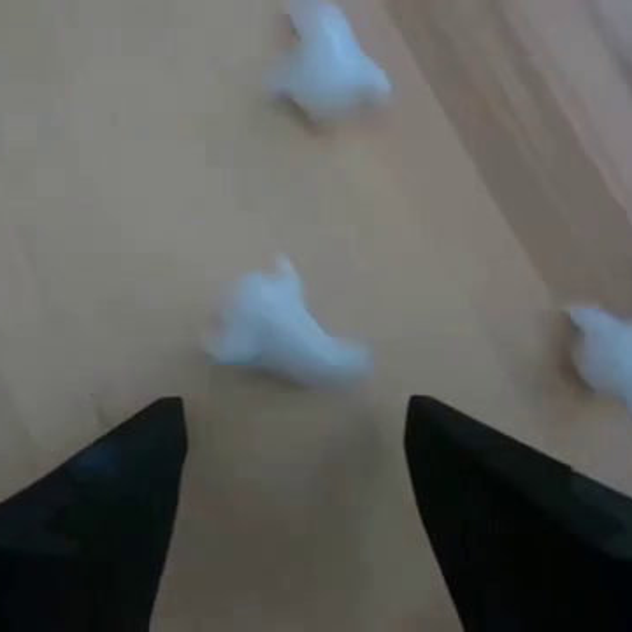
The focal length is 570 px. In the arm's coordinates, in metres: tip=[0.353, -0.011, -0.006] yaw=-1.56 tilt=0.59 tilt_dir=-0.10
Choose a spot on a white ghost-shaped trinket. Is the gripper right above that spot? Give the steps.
White ghost-shaped trinket: at (285, 334)
Where the gripper would land: (290, 416)
Offset right in the picture ≈ -0.001 m
Offset up in the picture ≈ 0.016 m
Picture right, in the arm's axes = (cos(yaw), sin(yaw)) = (cos(-1.56), sin(-1.56)) = (0.011, -1.000)
Picture up, in the arm's axes = (-sin(yaw), cos(yaw)) = (1.000, 0.011)
Move = offset right × picture right + offset up × picture up = -0.001 × (0.011, -1.000) + 0.016 × (1.000, 0.011) = (0.016, 0.001) m
New position = tip + move = (0.353, -0.011) + (0.016, 0.001) = (0.369, -0.010) m
Distance to move = √(0.016² + 0.001²) = 0.016 m
Lined up (within 0.02 m)? 0.016 < 0.02, so yes
